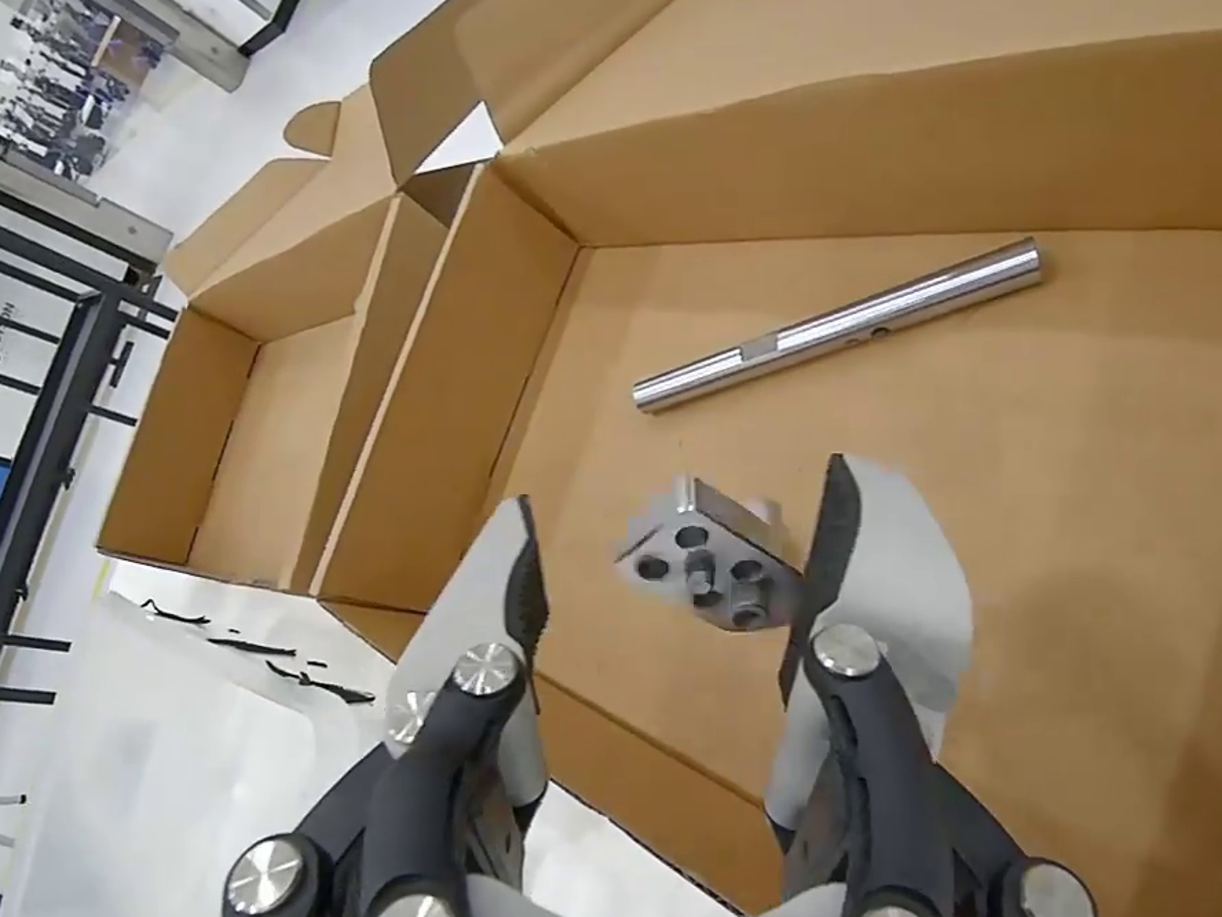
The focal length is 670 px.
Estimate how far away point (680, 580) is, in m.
0.132
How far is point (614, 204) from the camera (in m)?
0.300
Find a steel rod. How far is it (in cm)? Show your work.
Position in the image: (840, 327)
Edge pixels: (635, 405), (1042, 257)
Apparent size = √((1042 − 635)² + (405 − 257)²) = 433 px
True size ≈ 15.7 cm
Depth = focal length × true size / apparent size = 670 × 15.7 / 433 = 24.3 cm
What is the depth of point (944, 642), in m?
0.086
